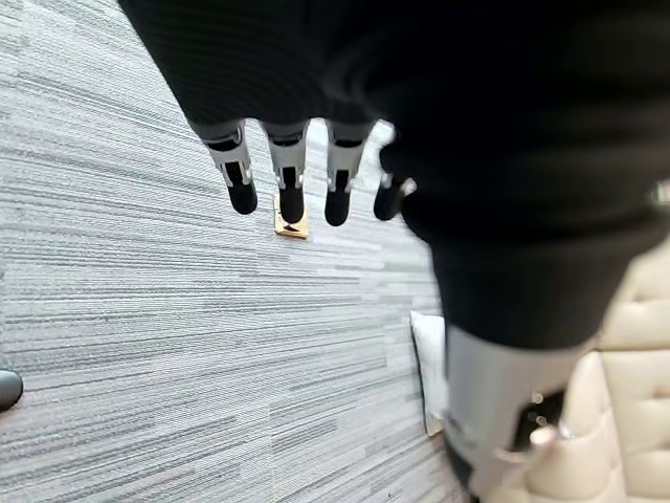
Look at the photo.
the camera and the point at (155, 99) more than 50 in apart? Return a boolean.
False
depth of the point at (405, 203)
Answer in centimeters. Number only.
6.1
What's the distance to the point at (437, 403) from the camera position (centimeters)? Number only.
112.3
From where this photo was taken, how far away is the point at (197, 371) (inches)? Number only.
24.4
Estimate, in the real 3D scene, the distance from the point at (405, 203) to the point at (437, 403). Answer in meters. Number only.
1.202
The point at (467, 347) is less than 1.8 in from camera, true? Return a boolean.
False
